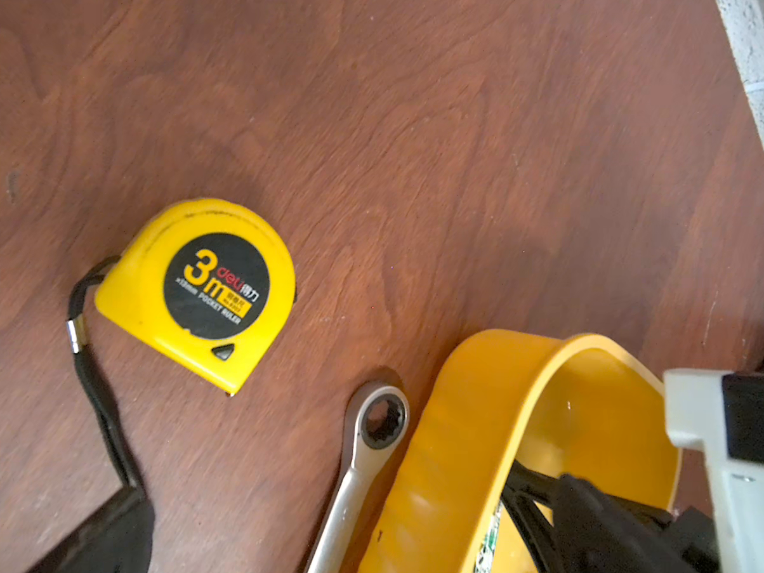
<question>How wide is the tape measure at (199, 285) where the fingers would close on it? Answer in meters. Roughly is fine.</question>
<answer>Approximately 0.06 m</answer>
